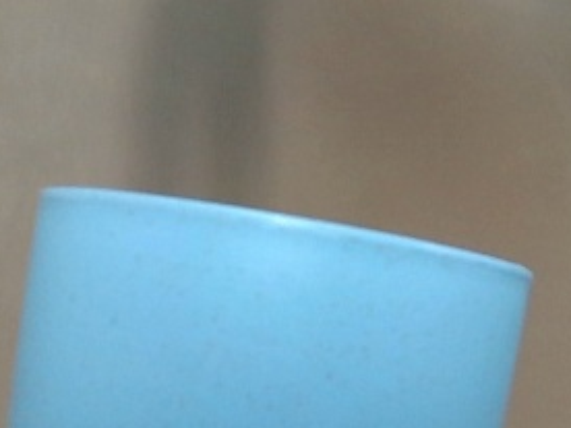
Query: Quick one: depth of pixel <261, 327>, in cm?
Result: 9.4 cm.
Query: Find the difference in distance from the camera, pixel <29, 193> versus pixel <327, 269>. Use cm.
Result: 42.8 cm.
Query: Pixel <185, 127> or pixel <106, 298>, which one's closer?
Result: Pixel <106, 298>.
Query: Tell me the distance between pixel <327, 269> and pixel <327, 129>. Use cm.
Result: 53.6 cm.
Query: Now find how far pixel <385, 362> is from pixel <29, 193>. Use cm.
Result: 46.1 cm.
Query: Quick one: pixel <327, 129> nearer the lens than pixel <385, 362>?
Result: Nope.
